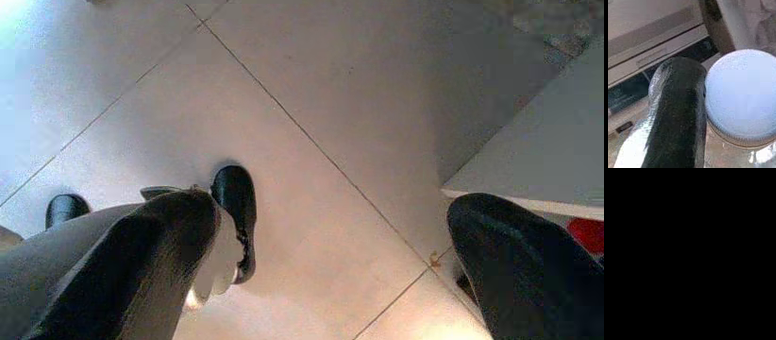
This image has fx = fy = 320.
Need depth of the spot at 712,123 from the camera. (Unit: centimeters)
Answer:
8.8 cm
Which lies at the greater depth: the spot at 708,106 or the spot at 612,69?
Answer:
the spot at 612,69
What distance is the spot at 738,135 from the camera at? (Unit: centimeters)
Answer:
8.5 cm
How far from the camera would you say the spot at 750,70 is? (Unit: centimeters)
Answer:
8.9 cm
